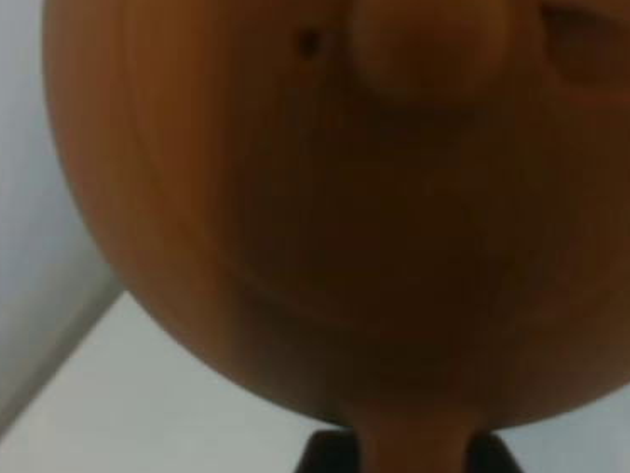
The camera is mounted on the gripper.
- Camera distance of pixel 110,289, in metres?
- 0.330 m, roughly.
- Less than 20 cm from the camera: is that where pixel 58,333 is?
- No.
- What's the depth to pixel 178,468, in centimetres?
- 30.9 cm.
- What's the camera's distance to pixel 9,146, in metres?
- It's about 0.349 m away.
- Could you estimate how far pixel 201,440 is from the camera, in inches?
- 12.1 in, roughly.
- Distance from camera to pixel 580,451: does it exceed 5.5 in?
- Yes.
